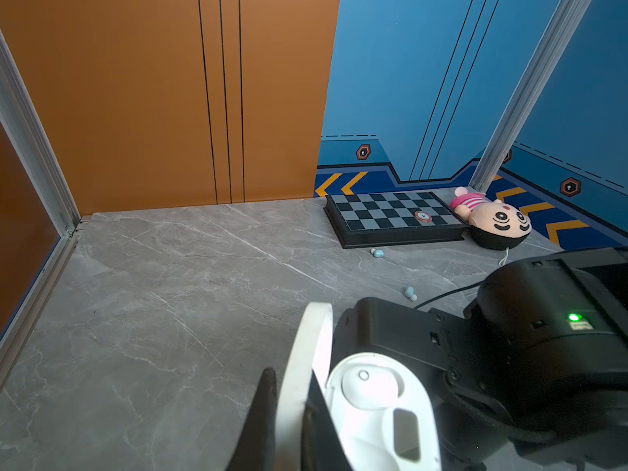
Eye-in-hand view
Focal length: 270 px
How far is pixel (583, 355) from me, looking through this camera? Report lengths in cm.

13.4 centimeters

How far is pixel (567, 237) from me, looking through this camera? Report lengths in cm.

78.0 centimeters

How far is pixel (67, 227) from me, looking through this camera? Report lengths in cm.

56.6 centimeters

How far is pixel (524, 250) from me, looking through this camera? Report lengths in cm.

69.8 centimeters

